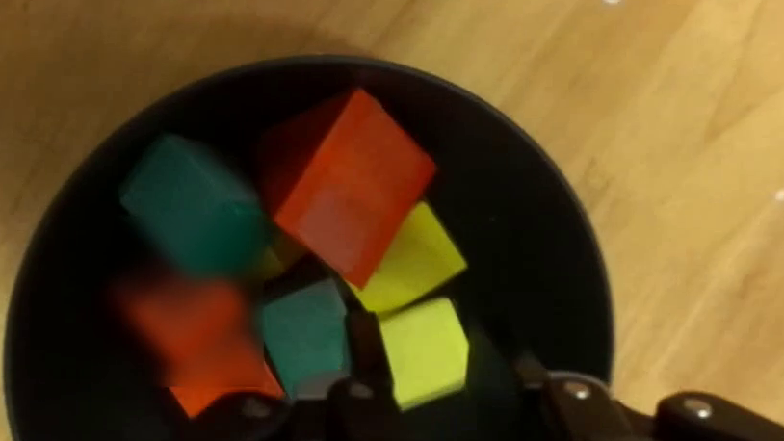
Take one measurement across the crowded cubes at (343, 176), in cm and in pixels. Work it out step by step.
Real size ≈ 4.4 cm
Opposite edges: (278, 126), (403, 222)
Apparent size = √((403 − 278)² + (222 − 126)²) = 158 px
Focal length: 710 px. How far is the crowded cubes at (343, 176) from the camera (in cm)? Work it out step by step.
Distance = focal length × real size ÷ apparent size = 710 × 4.4 ÷ 158 = 19.8 cm
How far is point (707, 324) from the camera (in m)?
0.287
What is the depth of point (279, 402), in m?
0.122
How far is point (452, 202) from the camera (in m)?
0.222
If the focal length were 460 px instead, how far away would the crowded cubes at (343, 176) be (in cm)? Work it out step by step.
Distance = focal length × real size ÷ apparent size = 460 × 4.4 ÷ 158 = 12.8 cm
